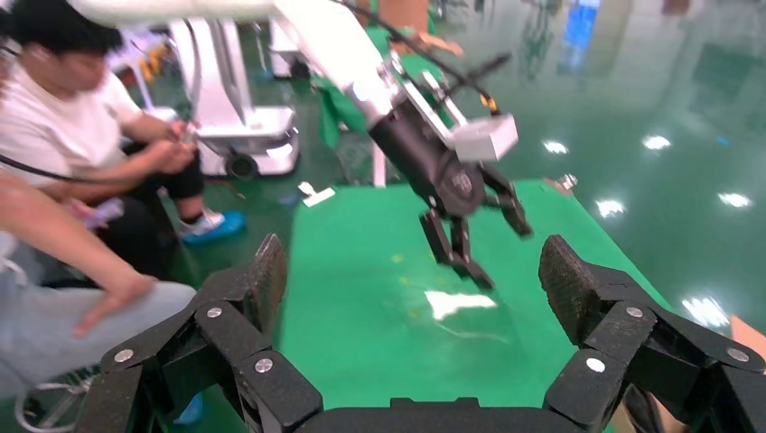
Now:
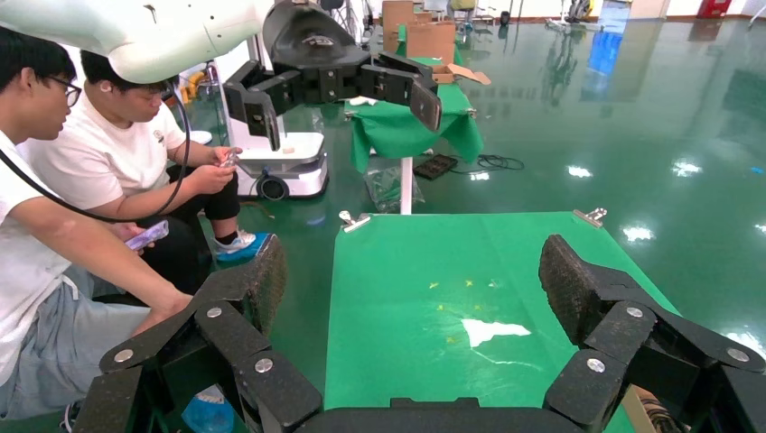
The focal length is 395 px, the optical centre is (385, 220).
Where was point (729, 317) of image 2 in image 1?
[695, 289]
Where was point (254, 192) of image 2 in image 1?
[221, 170]
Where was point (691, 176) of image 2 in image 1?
[661, 148]
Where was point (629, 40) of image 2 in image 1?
[604, 13]
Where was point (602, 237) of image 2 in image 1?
[573, 208]
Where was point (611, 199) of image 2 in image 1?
[582, 171]
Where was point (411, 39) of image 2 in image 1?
[383, 8]
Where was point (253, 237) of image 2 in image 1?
[222, 218]
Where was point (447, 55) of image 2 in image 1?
[420, 24]
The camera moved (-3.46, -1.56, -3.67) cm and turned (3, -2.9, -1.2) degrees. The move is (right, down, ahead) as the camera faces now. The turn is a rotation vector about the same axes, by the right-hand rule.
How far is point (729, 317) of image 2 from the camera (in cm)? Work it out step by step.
In image 1: (695, 289)
Lens distortion: small
Without the rotation = (695, 289) rotated by (-3, 2.9, 1.2) degrees = (731, 321)
Shift in y = 321 − 317 = 4 px, too small to triangulate
Depth by eye ≈ 148.8 cm
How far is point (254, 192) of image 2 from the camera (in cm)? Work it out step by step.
In image 1: (221, 170)
Lens distortion: small
Without the rotation = (221, 170) rotated by (-3, 2.9, 1.2) degrees = (246, 189)
Shift in x = 246 − 254 = -8 px, too small to triangulate
Depth by eye ≈ 241.1 cm
